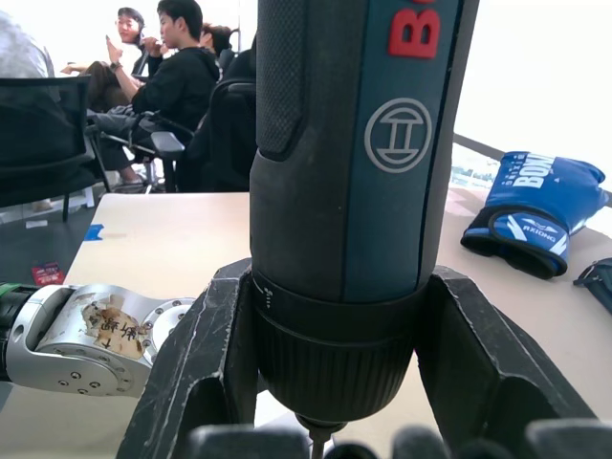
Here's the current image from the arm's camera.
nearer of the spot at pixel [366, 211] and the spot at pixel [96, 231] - the spot at pixel [366, 211]
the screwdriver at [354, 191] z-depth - 61 mm
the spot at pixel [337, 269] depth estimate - 65 mm
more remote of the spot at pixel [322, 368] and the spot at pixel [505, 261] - the spot at pixel [505, 261]
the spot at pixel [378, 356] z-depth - 73 mm
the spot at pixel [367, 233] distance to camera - 64 mm
